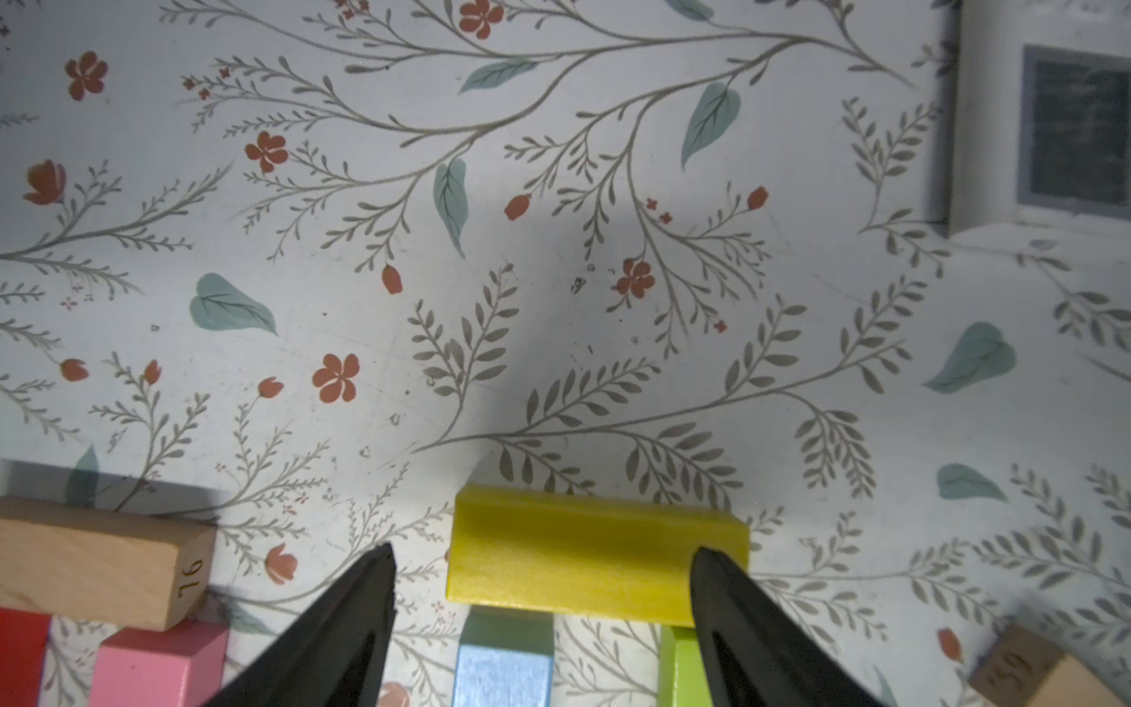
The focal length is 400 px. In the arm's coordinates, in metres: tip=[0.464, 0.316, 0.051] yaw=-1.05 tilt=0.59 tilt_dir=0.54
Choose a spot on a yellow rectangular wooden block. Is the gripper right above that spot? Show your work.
Yellow rectangular wooden block: at (597, 553)
Where the gripper would land: (552, 538)
Error right in the picture ≈ 0.014 m
Error up in the picture ≈ -0.004 m
Picture right, in the arm's axes = (cos(yaw), sin(yaw)) = (cos(-1.05), sin(-1.05)) = (0.498, -0.867)
Picture up, in the arm's axes = (-sin(yaw), cos(yaw)) = (0.867, 0.498)
Move = error right * picture right + error up * picture up = 0.014 * (0.498, -0.867) + (-0.004) * (0.867, 0.498) = (0.004, -0.014) m
New position = tip + move = (0.464, 0.316) + (0.004, -0.014) = (0.468, 0.302) m
Distance to move = sqrt(0.004^2 + (-0.014)^2) = 0.015 m
Lined up (within 0.02 m)? 0.015 < 0.02, so yes
